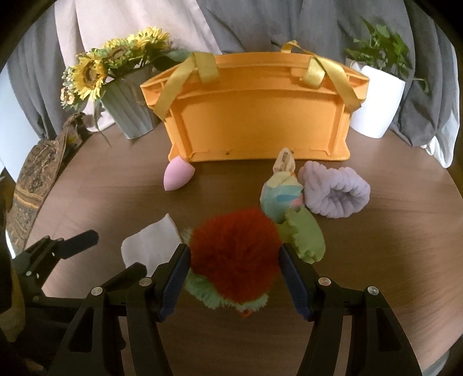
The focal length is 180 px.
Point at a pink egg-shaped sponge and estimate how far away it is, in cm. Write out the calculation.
Pixel: (176, 175)
Edge pixels: (165, 191), (186, 161)
Size in the image = sqrt((186 - 165)^2 + (191 - 161)^2) = 37 px
Real size: about 4.9 cm
Depth = focal length * real size / size in the image = 180 * 4.9 / 37 = 23.8 cm
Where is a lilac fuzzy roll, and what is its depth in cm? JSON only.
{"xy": [336, 192], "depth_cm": 16.4}
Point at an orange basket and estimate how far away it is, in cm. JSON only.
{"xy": [255, 115], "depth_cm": 20.5}
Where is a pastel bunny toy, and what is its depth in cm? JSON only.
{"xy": [282, 194], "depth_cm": 16.9}
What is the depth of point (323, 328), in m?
0.046
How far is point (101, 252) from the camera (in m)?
0.190
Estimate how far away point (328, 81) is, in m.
0.143
